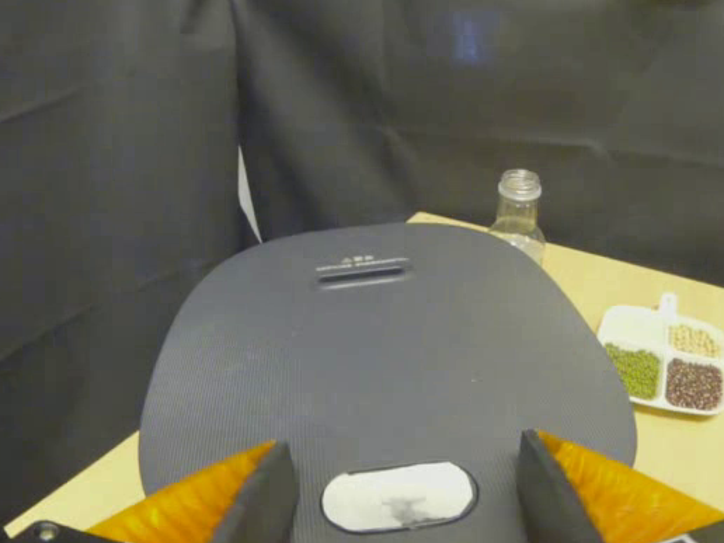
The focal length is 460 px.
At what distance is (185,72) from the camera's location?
2.235ft

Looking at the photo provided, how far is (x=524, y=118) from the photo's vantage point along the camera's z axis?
1.958 ft

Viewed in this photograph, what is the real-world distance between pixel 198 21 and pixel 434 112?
47.2cm

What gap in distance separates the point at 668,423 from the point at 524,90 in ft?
1.75

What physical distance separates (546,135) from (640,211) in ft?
0.65

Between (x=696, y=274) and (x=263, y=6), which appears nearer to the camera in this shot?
(x=696, y=274)

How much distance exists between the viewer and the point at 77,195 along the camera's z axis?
637mm

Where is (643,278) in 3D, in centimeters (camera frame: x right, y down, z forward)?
(41.6, 1.5, 57.1)

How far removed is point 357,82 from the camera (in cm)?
70.2

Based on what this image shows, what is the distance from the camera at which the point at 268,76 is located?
0.75m

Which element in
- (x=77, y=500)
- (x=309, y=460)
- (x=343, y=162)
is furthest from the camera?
(x=343, y=162)

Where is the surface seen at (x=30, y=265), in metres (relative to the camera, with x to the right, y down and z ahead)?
(-0.570, -0.005, 0.611)

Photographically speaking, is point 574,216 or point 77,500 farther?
point 574,216

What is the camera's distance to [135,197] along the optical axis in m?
0.71

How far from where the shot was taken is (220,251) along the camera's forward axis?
864mm

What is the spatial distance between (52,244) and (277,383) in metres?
0.66

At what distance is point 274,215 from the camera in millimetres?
951
